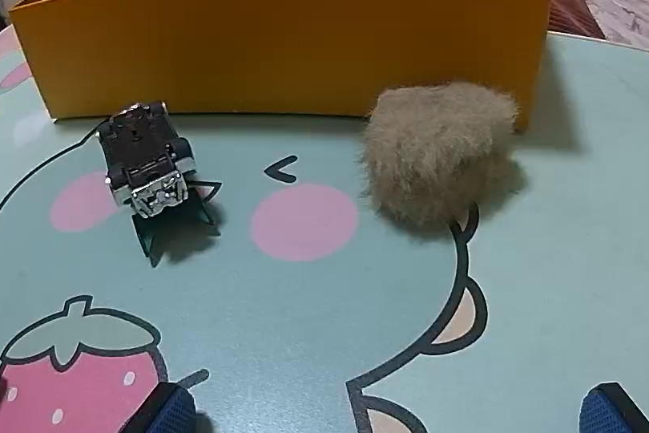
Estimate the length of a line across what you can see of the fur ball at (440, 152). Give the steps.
True size ≈ 4.9 cm
Endpoints: (439, 233), (441, 84)
Apparent size = √((441 − 439)² + (233 − 84)²) = 149 px
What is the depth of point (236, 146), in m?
0.182
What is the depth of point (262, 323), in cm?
13.0
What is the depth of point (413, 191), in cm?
14.2
